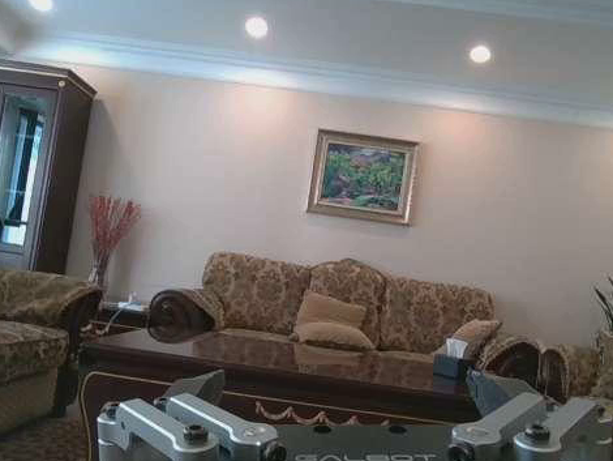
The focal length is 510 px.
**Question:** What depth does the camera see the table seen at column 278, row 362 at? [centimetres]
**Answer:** 183.9 centimetres

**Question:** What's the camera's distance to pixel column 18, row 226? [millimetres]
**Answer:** 3727 millimetres

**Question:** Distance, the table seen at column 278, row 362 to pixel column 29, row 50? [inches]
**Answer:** 147.4 inches

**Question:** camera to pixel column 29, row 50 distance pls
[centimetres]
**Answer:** 424.7 centimetres

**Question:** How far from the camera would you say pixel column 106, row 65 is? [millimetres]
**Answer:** 4205 millimetres

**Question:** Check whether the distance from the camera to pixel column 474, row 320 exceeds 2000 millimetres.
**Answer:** Yes

